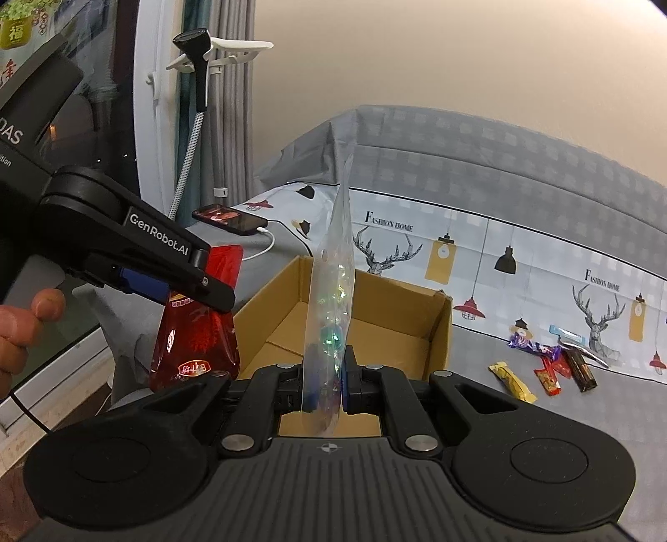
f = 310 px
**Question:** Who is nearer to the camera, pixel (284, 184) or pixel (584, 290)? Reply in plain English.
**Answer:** Between pixel (284, 184) and pixel (584, 290), the one that comes first in depth is pixel (584, 290).

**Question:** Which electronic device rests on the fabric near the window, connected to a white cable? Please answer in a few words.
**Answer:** A mobile phone

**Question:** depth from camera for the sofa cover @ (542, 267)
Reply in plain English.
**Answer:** The distance from the camera to the sofa cover @ (542, 267) is 65.3 cm.

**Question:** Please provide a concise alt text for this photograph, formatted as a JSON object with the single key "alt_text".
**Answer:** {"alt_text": "A black gripper in the foreground faces a grey and white printed fabric surface holding an open cardboard box and small wrapped items, while a hand operates a second gripper holding a red packet."}

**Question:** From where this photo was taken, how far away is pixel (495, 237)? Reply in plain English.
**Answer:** The distance between the lens and pixel (495, 237) is 69.9 cm.

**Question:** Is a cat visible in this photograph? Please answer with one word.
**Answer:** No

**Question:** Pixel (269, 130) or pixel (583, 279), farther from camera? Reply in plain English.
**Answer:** Comparing how far pixel (269, 130) and pixel (583, 279) are from the camera, the farther is pixel (269, 130).

